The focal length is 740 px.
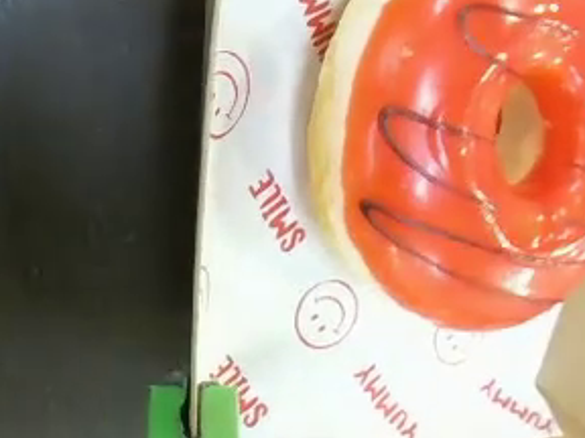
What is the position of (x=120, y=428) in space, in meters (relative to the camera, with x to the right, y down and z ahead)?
(-0.048, 0.061, 0.201)

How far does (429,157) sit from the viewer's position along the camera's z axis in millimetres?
160

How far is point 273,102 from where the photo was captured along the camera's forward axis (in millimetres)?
180

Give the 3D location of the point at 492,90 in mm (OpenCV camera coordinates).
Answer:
(46, -29, 162)

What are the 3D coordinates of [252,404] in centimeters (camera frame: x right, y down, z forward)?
(-1.0, 5.2, 20.1)

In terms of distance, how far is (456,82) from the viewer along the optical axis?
0.158m

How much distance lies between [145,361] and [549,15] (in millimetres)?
139

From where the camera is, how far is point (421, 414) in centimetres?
21.9

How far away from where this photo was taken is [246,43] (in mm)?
175

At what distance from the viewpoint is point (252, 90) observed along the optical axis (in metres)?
0.178

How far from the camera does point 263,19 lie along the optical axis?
17.6 cm

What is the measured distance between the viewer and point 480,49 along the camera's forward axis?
0.522 feet

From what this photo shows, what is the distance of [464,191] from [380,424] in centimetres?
8.6

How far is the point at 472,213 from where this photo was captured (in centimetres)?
16.4
